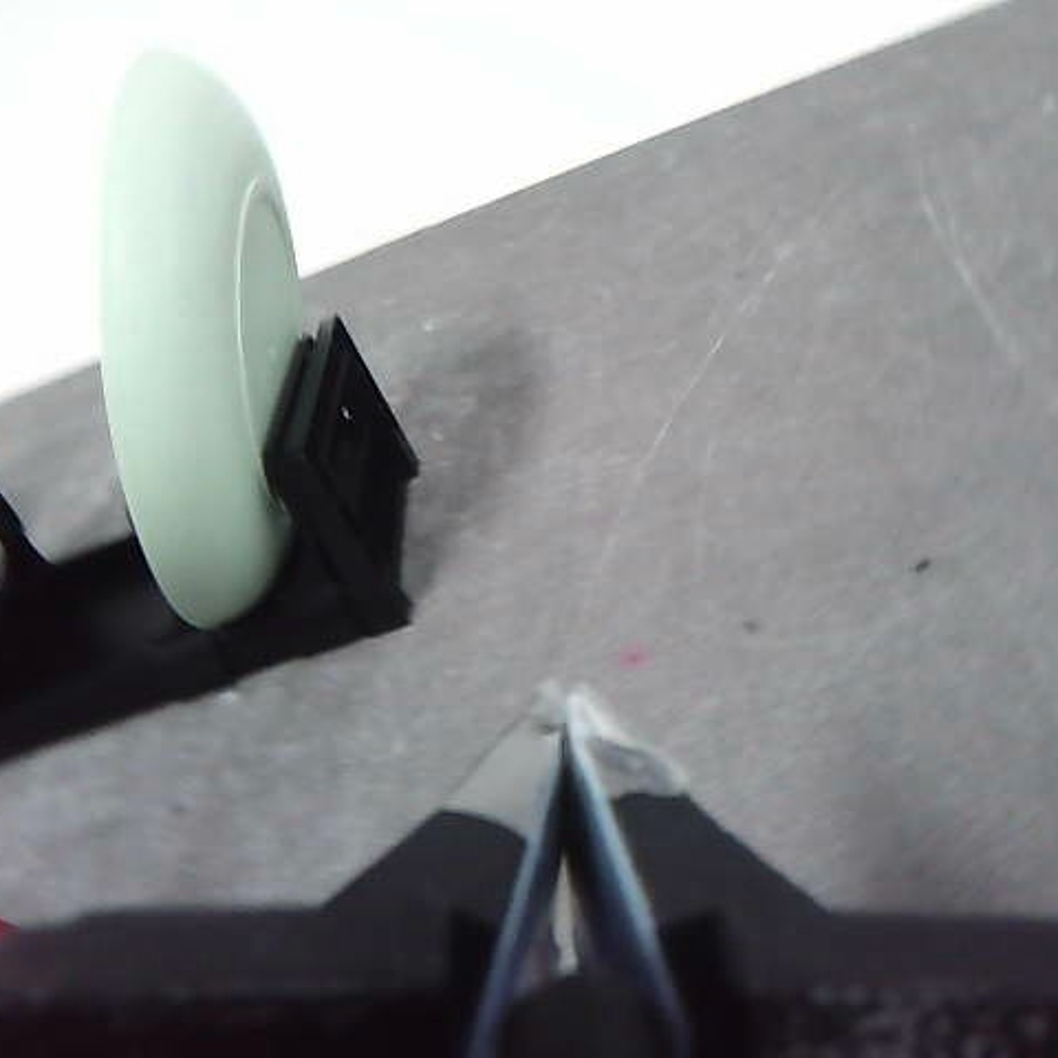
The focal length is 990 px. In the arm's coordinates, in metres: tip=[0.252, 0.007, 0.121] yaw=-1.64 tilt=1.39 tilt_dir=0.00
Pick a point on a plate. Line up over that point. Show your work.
Plate: at (203, 307)
Where the gripper would land: below the image
Offset right in the image ≈ -0.100 m
Offset up in the image ≈ 0.173 m
Image right, in the arm's axes = (cos(yaw), sin(yaw)) = (cos(-1.64), sin(-1.64)) = (-0.069, -0.998)
Image up, in the arm's axes = (-sin(yaw), cos(yaw)) = (0.998, -0.069)
Move = offset right × image right + offset up × image up = -0.100 × (-0.069, -0.998) + 0.173 × (0.998, -0.069) = (0.180, 0.088) m
Goal = tip + move = (0.252, 0.007) + (0.180, 0.088) = (0.432, 0.095) m
Distance to move = √(0.180² + 0.088²) = 0.200 m
Lined up before moving (within 0.02 m)? 0.200 ≥ 0.02, so no
